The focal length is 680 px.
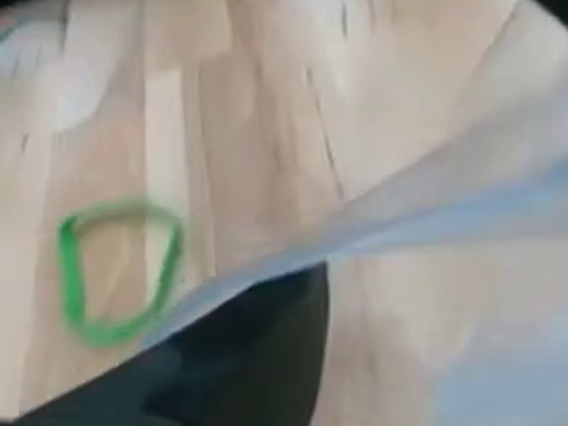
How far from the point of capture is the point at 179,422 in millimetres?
65

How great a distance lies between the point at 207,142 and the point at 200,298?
0.264 ft

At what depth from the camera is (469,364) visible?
20.6 centimetres

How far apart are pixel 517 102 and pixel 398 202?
6.6 cm

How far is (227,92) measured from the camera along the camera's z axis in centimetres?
31.5

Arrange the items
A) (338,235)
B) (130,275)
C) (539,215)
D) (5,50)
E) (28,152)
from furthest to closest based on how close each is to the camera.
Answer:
(5,50)
(28,152)
(130,275)
(338,235)
(539,215)

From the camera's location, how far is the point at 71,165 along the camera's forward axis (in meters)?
0.316

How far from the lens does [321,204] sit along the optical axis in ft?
0.856

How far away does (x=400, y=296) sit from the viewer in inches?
8.98

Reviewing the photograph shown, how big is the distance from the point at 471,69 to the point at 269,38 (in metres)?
0.103

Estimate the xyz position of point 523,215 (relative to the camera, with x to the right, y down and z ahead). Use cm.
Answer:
(8.2, 0.1, 22.2)

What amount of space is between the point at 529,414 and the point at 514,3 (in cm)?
19.0

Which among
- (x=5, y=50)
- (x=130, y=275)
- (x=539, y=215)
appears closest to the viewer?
(x=539, y=215)

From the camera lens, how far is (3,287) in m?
0.287

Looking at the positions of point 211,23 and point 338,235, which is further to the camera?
point 211,23

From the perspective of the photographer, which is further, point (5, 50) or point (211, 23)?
point (5, 50)

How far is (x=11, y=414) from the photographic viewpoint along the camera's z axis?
25.1cm

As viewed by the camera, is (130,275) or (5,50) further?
(5,50)

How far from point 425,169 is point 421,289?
5.1cm

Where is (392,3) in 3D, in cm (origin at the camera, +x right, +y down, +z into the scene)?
(5.3, -10.2, 31.9)

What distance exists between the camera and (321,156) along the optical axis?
27.5 centimetres

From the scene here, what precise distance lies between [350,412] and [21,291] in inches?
5.53

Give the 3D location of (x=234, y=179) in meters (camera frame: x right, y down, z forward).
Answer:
(-0.018, -0.014, 0.282)
